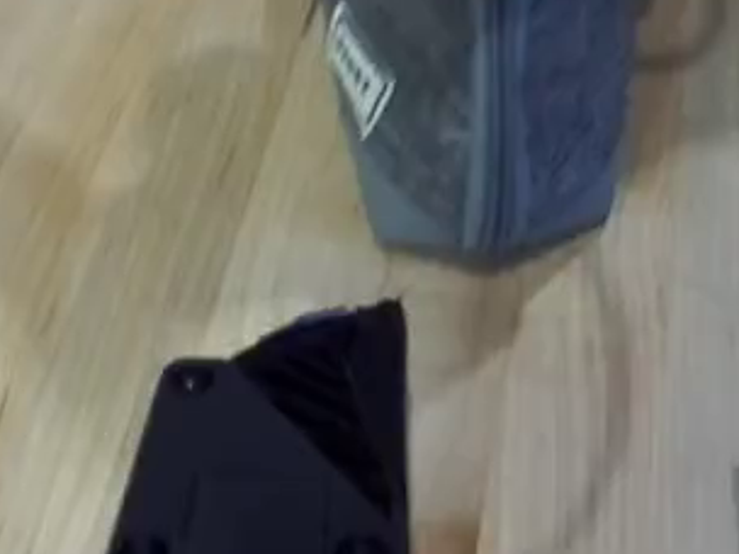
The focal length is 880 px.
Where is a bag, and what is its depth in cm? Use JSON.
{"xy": [489, 44], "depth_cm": 21.6}
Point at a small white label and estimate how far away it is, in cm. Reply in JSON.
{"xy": [358, 69], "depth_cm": 25.5}
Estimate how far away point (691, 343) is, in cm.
25.8
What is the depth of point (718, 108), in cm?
29.7
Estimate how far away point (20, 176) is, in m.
0.30
